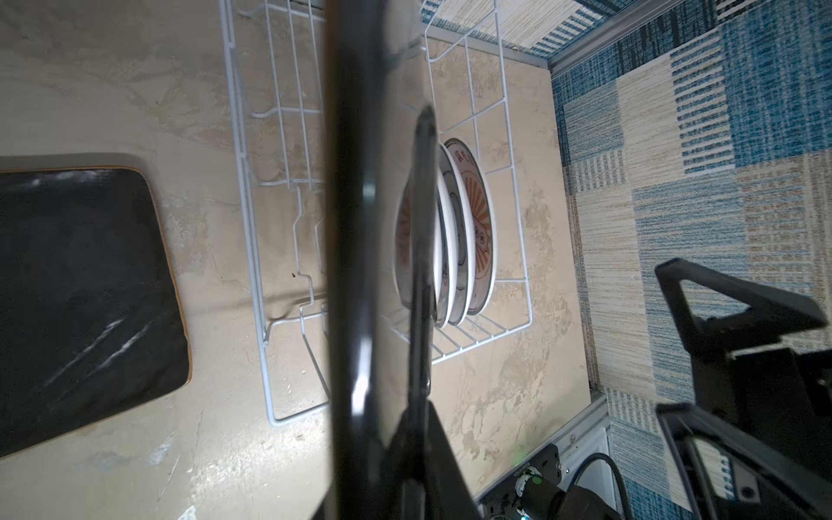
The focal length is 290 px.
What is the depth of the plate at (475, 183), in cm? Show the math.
Real size ≈ 15.2 cm
Edge pixels: (465, 145), (486, 305)
Size in pixels = √((486 − 465)² + (305 − 145)²) = 161 px
Distance = focal length × real size / size in pixels = 290 × 15.2 / 161 = 27.4 cm
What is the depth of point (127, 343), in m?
0.264
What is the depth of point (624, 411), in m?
0.659
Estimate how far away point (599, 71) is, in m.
0.616
